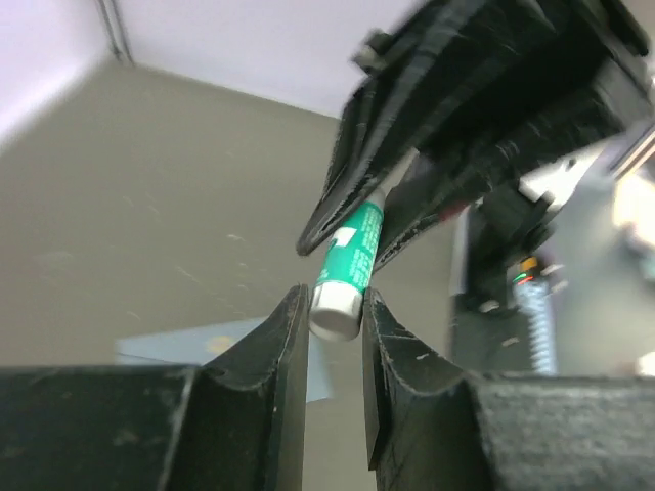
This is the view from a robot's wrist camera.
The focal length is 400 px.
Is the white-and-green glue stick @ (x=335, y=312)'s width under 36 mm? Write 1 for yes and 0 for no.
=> 1
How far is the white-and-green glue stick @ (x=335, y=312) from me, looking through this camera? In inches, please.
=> 5.1 in
